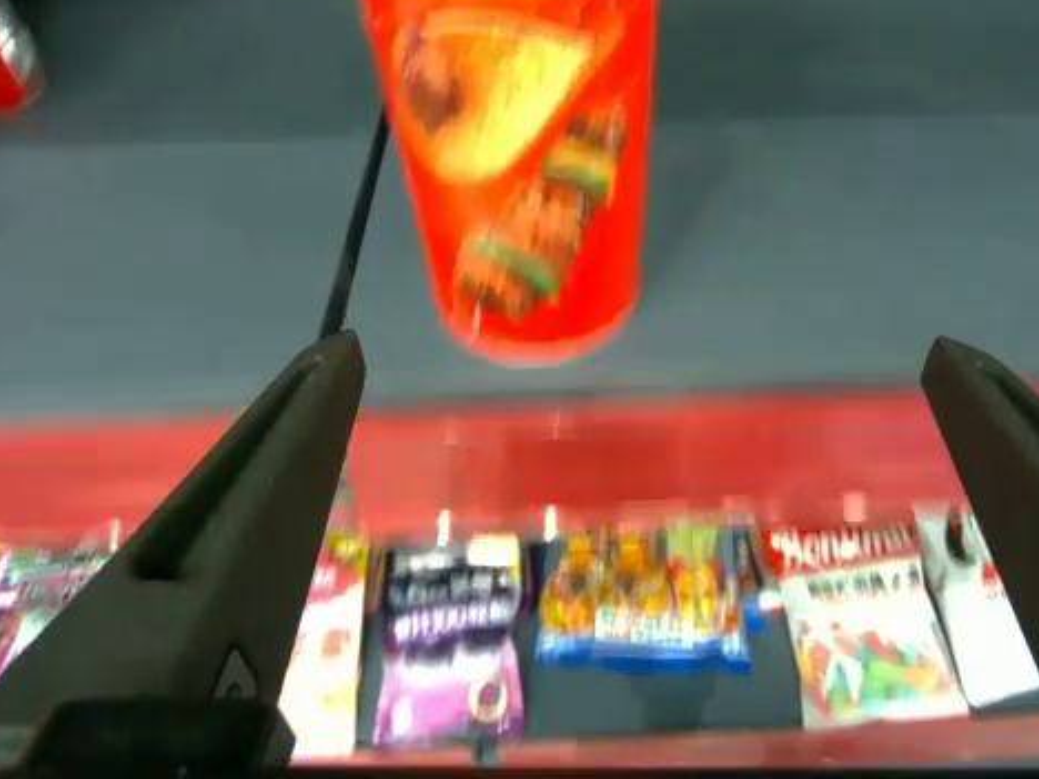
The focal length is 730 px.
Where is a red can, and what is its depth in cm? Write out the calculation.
Pixel: (518, 160)
Endpoints: (407, 170), (647, 170)
Size in the image = 647 − 407 = 240 px
Real size ≈ 6.0 cm
Depth = focal length × real size ÷ size in the image = 730 × 6.0 ÷ 240 = 18.2 cm
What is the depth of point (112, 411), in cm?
21.0
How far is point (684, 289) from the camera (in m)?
0.235
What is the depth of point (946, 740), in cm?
54.2
